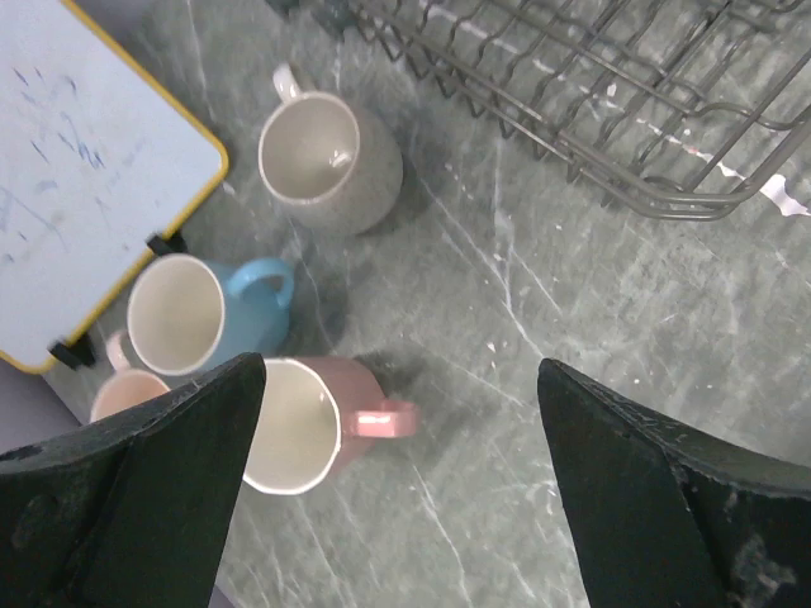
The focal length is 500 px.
If this photo were mirrored horizontally, on which side of the gripper would the light blue cup near <203, 310> appear, right or left? Format: JSON

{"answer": "right"}

To tap the tan cup near <323, 158> on the edge nearest to the gripper, which edge should the gripper aim for, right or left as seen by the camera? Format: JSON

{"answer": "right"}

Which side of the gripper, from the camera's view, would a correct description put the pale pink cup near <128, 397> on, left or right? Format: JSON

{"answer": "left"}

To give the tan cup near <323, 158> more sideways clearance from the pale pink cup near <128, 397>, which way should the tan cup near <323, 158> be slid in the image, right or left? Format: JSON

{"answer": "right"}

Suppose the image is mirrored top-to-bottom; is the tan cup near <323, 158> then positioned higher in it than the light blue cup near <203, 310>? Format: JSON

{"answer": "no"}

